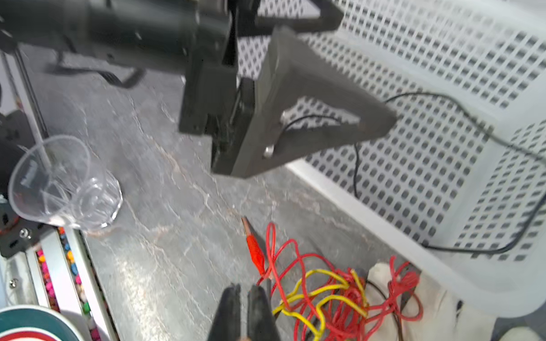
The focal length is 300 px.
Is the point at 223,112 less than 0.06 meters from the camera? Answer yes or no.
No.

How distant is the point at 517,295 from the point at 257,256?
0.207 meters.

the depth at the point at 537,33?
0.314 meters.

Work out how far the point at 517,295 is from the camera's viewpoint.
0.227 meters.

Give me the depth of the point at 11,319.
0.299 meters.

